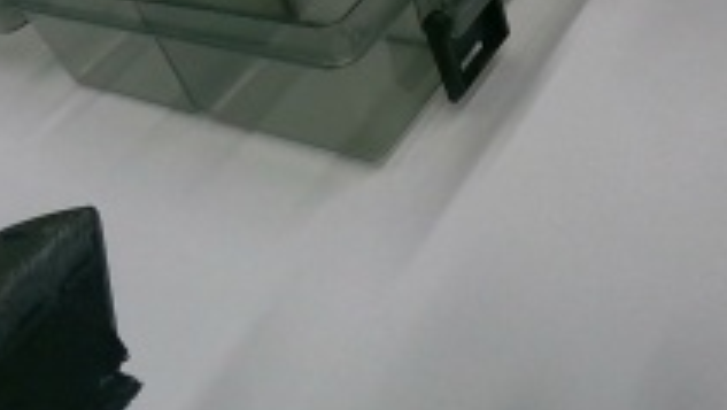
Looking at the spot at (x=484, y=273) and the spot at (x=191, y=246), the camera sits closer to the spot at (x=484, y=273).
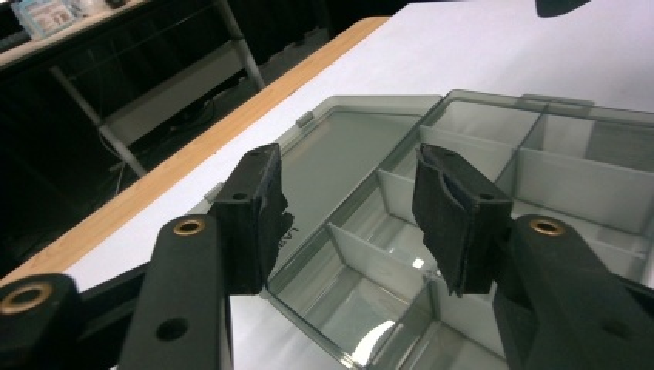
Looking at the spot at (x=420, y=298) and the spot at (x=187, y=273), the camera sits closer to the spot at (x=187, y=273).
